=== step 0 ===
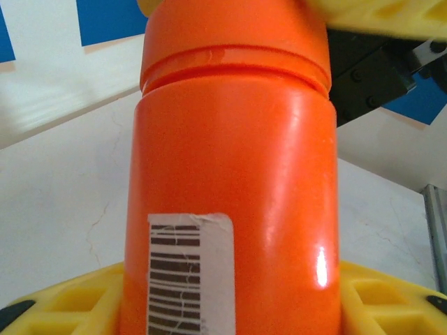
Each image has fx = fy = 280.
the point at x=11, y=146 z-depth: 45.9 cm.
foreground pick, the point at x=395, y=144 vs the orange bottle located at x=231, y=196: The orange bottle located at x=231, y=196.
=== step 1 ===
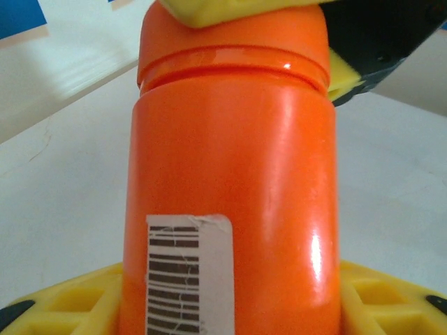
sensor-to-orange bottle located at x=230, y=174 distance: 5.3 cm.
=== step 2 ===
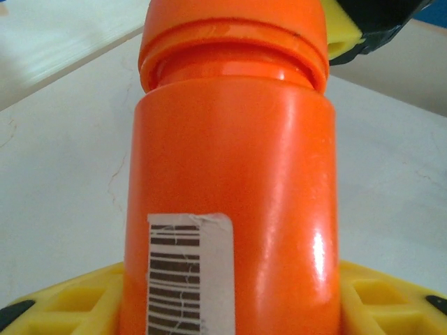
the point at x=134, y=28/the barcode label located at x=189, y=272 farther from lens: The point at x=134, y=28.
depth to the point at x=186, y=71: 6.3 cm.
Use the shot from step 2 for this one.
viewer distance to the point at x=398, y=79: 58.4 cm.
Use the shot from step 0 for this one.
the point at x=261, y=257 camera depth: 5.2 cm.
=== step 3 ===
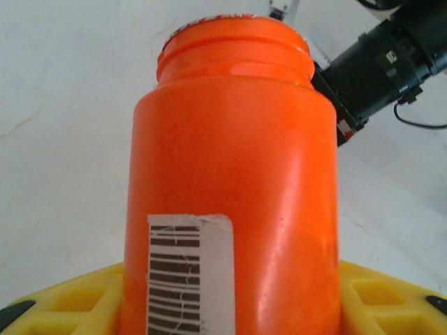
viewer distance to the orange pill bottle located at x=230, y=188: 5.4 cm.
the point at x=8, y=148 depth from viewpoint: 24.7 cm.
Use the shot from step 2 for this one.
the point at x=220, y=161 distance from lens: 5.5 cm.
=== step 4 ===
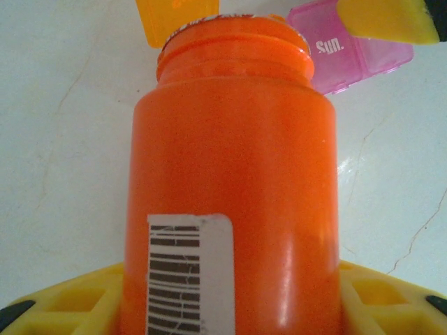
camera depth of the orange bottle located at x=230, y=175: 5.7 cm.
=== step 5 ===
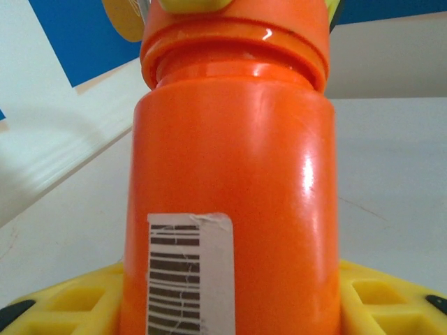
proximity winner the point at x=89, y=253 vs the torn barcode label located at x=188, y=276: The torn barcode label located at x=188, y=276.
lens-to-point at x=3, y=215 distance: 41.3 cm.
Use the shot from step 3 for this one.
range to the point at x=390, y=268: 29.3 cm.
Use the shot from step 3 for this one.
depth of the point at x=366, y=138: 38.0 cm.
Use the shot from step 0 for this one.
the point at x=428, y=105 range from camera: 56.3 cm.
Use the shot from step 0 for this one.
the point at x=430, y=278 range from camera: 42.1 cm.
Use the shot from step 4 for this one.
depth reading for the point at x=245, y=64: 6.4 cm.
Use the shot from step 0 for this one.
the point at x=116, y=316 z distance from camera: 6.1 cm.
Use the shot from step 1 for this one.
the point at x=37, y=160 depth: 40.5 cm.
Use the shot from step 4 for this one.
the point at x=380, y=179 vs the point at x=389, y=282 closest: The point at x=389, y=282.
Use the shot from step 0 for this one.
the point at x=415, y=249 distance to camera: 46.4 cm.
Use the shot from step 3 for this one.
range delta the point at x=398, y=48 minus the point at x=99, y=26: -15.9 cm.
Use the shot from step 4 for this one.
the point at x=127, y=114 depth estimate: 12.4 cm.
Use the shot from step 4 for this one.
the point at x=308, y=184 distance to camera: 6.0 cm.
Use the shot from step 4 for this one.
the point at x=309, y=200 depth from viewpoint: 6.0 cm.
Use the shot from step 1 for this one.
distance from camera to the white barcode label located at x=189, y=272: 5.3 cm.
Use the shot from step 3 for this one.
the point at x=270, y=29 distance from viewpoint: 6.3 cm.
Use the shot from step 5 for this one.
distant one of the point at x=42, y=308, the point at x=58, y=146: The point at x=58, y=146.
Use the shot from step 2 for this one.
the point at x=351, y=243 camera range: 34.3 cm.
